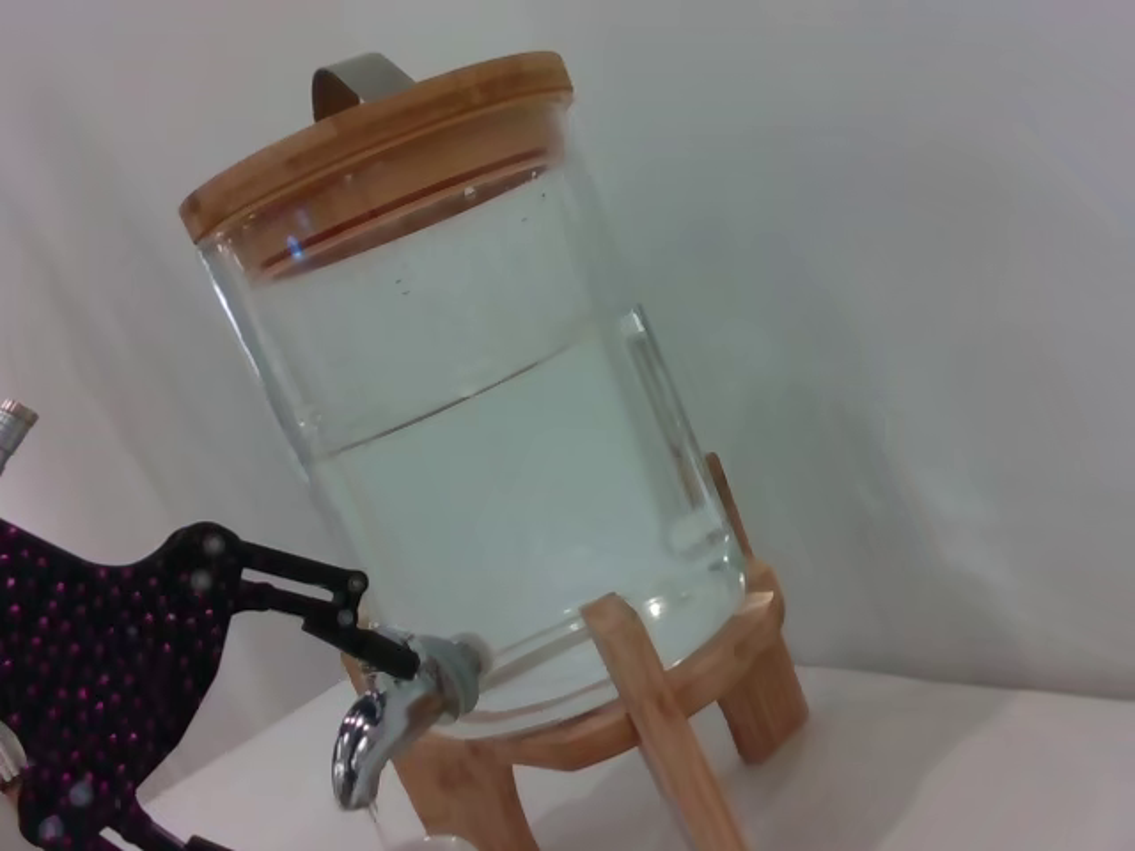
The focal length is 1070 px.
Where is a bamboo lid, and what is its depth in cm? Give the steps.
Location: (463, 105)
Endpoints: (358, 106), (403, 212)
Size in the image = √((403 - 358)² + (212 - 106)²) = 115 px
Real size ≈ 3.7 cm
Depth = focal length · real size / size in the image = 1070 · 3.7 / 115 = 34.4 cm
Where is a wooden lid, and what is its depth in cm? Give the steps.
Location: (302, 160)
Endpoints: (182, 209), (562, 66)
Size in the image = √((562 - 182)² + (209 - 66)²) = 406 px
Real size ≈ 14.6 cm
Depth = focal length · real size / size in the image = 1070 · 14.6 / 406 = 38.5 cm
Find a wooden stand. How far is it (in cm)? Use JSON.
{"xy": [458, 780], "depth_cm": 48.9}
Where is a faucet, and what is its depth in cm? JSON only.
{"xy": [396, 713], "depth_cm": 39.2}
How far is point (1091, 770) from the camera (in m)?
0.437
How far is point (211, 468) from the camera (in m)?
1.116
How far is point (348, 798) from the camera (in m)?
0.380
